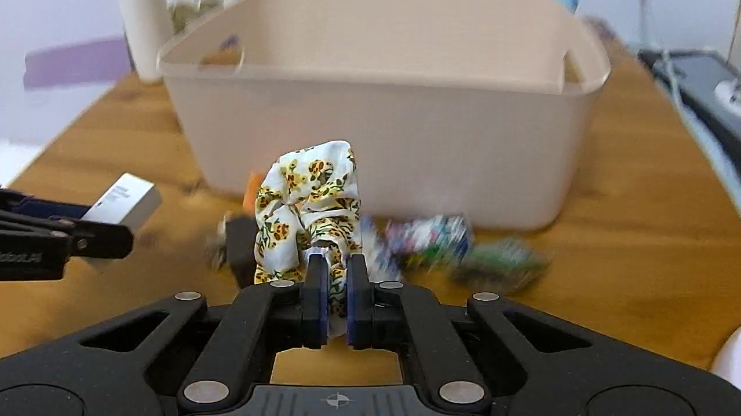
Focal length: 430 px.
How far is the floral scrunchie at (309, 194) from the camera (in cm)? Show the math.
True size ≈ 3.3 cm
Opposite edges: (258, 226), (359, 228)
Size in the image = √((359 − 258)² + (228 − 226)²) = 101 px
Depth = focal length × true size ÷ size in the image = 430 × 3.3 ÷ 101 = 14.0 cm
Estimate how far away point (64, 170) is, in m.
0.396
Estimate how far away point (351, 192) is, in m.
0.140
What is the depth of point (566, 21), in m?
0.301
